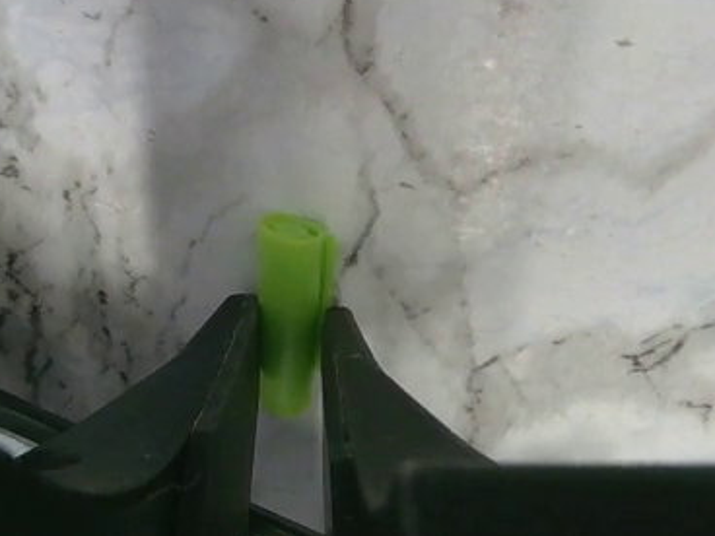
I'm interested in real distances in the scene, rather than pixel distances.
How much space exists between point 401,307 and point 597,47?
6.1cm

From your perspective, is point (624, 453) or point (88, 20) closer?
point (88, 20)

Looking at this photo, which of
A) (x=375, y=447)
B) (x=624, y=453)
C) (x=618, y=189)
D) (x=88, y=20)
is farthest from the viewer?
(x=624, y=453)

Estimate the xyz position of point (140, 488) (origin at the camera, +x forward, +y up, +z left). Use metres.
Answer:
(0.065, -0.019, 0.019)

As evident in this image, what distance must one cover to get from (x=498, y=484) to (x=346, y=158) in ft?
0.351

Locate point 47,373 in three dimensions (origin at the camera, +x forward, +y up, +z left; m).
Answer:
(0.155, -0.022, 0.064)

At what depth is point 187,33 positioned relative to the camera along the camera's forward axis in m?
0.124

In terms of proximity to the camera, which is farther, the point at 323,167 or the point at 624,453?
the point at 624,453

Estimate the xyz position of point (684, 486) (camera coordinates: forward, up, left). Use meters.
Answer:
(0.035, -0.010, -0.014)

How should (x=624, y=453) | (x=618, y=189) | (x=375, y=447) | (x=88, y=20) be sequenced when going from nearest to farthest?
(x=375, y=447) → (x=88, y=20) → (x=618, y=189) → (x=624, y=453)

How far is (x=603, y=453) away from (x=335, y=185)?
0.298ft

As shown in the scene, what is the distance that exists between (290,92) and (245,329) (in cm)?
4.1

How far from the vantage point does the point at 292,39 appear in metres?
0.126

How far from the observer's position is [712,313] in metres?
0.160

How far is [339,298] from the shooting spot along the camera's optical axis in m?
0.151

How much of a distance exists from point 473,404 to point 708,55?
8.3 centimetres

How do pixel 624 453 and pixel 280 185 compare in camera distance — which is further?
pixel 624 453

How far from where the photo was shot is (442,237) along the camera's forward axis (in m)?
0.147

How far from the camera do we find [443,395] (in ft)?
0.542

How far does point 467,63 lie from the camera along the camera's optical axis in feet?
0.428

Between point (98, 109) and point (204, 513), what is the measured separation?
0.077m

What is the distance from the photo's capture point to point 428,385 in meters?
0.164

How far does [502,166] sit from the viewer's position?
0.461ft
